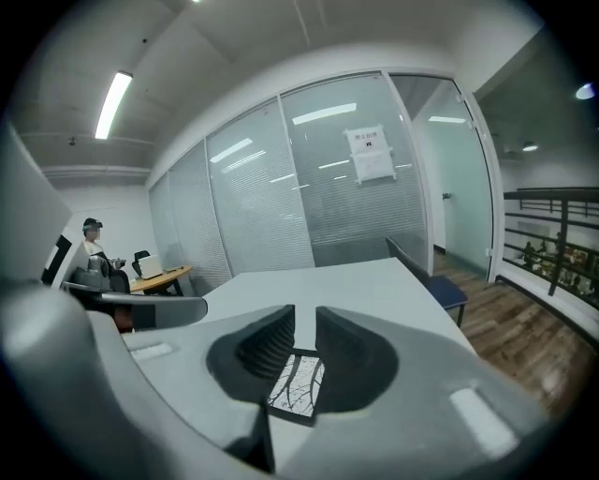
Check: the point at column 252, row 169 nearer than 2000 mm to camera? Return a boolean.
true
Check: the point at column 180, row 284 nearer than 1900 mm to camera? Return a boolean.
false
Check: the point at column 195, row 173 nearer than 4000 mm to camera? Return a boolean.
true
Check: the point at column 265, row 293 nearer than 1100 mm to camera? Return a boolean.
true
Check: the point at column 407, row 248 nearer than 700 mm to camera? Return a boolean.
false
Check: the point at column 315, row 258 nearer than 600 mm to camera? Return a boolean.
false
